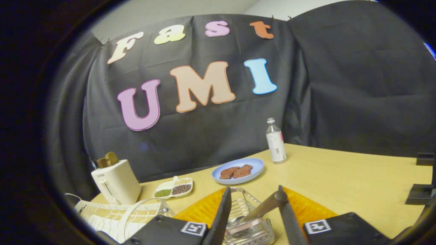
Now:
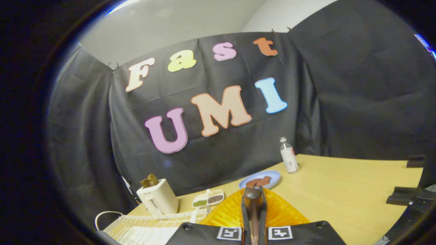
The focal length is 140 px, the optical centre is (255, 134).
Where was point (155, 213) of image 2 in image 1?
[111, 201]
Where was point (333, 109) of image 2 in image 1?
[326, 99]
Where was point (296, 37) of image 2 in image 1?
[296, 27]
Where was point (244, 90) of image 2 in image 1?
[231, 67]
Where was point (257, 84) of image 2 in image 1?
[246, 63]
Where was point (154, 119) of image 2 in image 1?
[127, 91]
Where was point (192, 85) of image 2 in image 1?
[175, 57]
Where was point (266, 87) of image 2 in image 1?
[256, 67]
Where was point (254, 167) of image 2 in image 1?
[233, 154]
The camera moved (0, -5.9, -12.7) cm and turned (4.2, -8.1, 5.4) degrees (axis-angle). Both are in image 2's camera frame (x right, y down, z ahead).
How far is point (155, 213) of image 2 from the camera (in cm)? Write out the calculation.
In image 1: (111, 201)
Lens distortion: too large to triangulate
Estimated depth ≈ 35.8 cm
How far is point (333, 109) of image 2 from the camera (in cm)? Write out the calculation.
In image 1: (326, 99)
Lens distortion: too large to triangulate
Estimated depth ≈ 102.6 cm
